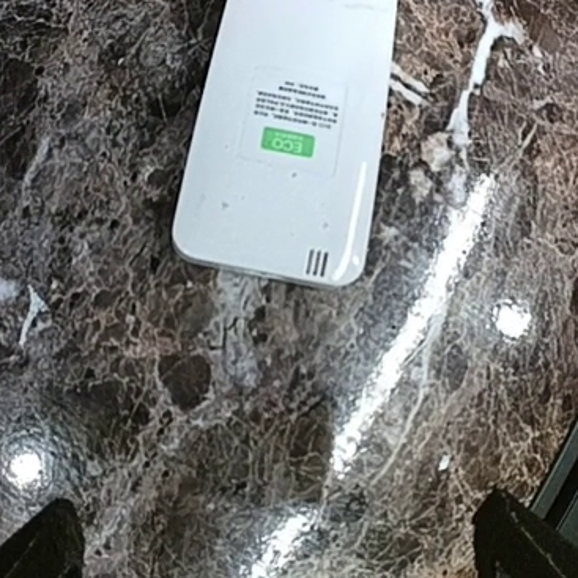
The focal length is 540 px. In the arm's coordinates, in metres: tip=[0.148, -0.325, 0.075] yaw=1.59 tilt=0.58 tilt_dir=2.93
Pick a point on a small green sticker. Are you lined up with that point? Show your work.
Small green sticker: at (284, 142)
Spot straight below the gripper: (249, 453)
Offset right in the picture ≈ 0.010 m
Offset up in the picture ≈ 0.090 m
Picture right, in the arm's axes = (cos(yaw), sin(yaw)) = (cos(1.59), sin(1.59)) = (-0.019, 1.000)
Picture up, in the arm's axes = (-sin(yaw), cos(yaw)) = (-1.000, -0.019)
Move = offset right × picture right + offset up × picture up = 0.010 × (-0.019, 1.000) + 0.090 × (-1.000, -0.019) = (-0.090, 0.008) m
Goal = tip + move = (0.148, -0.325) + (-0.090, 0.008) = (0.058, -0.317) m
Distance to move = √((-0.090)² + 0.008²) = 0.090 m
Lined up (within 0.02 m)? 0.090 ≥ 0.02, so no
